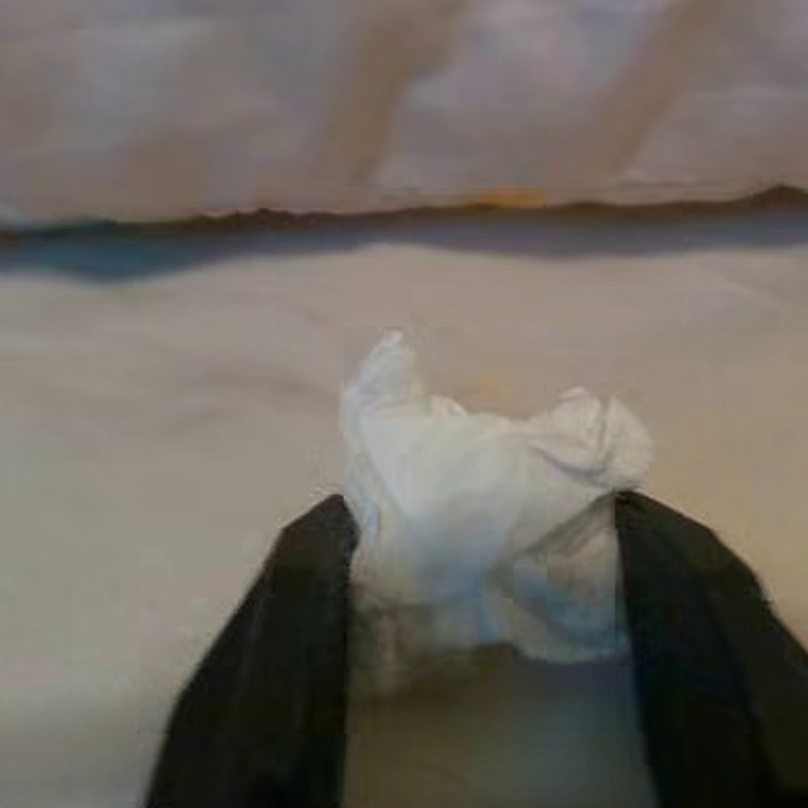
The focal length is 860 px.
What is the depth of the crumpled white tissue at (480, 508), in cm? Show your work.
True size ~ 2.9 cm
Endpoints: (351, 512), (612, 504)
Size in the image = sqrt((612 - 351)**2 + (512 - 504)**2) = 261 px
Distance = focal length * true size / size in the image = 860 * 2.9 / 261 = 9.6 cm
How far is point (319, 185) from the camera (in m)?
0.147
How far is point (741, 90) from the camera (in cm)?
12.8
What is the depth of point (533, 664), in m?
0.097
